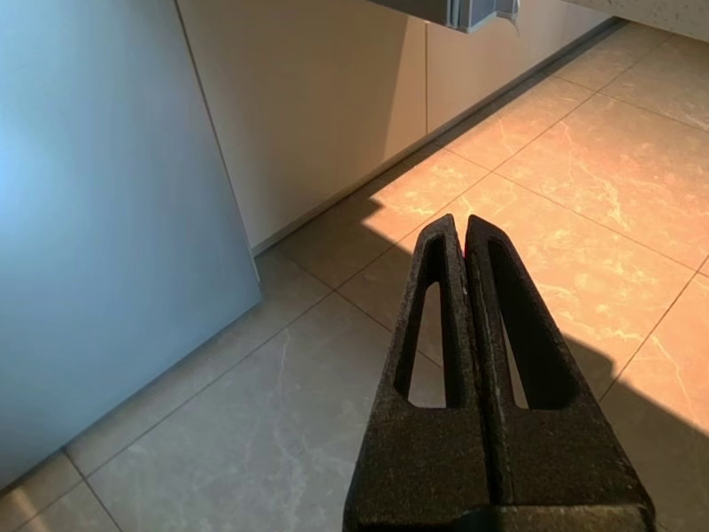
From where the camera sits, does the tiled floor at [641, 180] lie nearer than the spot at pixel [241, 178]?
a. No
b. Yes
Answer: a
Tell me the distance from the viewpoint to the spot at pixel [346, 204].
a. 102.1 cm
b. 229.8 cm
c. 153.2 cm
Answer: c
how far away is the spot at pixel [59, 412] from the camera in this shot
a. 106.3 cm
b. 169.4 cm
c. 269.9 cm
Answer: a
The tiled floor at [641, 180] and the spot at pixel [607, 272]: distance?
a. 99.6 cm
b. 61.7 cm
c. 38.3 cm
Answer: c
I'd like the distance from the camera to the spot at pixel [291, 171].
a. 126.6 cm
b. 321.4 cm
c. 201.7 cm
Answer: a
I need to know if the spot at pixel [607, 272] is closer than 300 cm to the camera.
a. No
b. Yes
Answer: b
